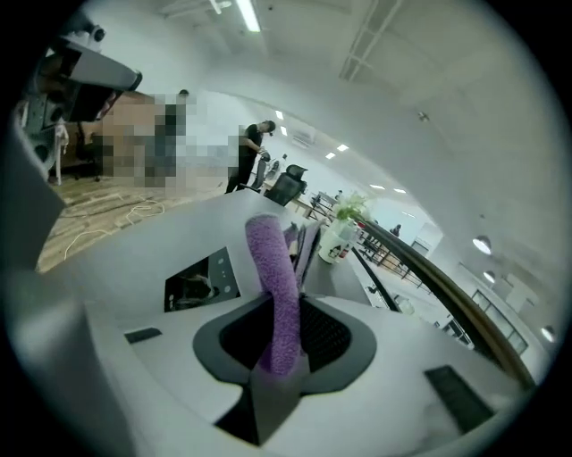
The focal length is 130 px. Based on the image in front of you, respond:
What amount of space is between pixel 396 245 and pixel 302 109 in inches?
117.06

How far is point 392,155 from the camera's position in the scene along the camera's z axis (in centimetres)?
228.9

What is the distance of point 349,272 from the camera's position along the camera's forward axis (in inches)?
23.94

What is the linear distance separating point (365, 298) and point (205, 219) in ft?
2.26

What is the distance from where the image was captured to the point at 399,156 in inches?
88.68

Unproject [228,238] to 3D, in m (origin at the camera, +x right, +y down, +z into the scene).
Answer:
(-0.185, 0.042, 0.406)

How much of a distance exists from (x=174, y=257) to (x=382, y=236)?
2.932 ft

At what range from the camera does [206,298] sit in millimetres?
142

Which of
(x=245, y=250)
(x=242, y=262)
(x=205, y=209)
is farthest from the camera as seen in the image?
(x=205, y=209)

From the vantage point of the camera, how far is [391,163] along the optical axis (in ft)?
7.80

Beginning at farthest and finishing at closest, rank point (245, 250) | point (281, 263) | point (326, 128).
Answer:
point (326, 128)
point (245, 250)
point (281, 263)

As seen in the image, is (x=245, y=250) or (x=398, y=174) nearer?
(x=245, y=250)

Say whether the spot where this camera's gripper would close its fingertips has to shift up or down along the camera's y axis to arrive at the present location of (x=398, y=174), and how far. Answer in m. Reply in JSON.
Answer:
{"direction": "up", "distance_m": 1.213}

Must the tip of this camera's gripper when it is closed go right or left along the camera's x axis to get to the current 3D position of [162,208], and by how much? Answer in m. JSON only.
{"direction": "left", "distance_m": 1.689}

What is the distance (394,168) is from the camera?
7.869ft

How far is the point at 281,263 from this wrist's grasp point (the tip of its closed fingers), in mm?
24

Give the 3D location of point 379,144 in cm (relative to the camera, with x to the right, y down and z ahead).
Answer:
(195.0, -171.8, 225.6)

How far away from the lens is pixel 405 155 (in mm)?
2197

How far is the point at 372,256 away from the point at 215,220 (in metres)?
4.74

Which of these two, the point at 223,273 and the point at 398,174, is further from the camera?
the point at 398,174

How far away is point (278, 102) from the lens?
2.21m

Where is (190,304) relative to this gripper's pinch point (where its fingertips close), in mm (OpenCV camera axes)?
(-117, 50, 31)

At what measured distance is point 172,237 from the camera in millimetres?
284

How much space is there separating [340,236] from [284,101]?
309.1 cm

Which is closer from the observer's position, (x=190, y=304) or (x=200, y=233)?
(x=190, y=304)

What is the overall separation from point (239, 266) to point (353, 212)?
50.8 centimetres

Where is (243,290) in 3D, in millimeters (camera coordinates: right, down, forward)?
(-97, 146, 277)
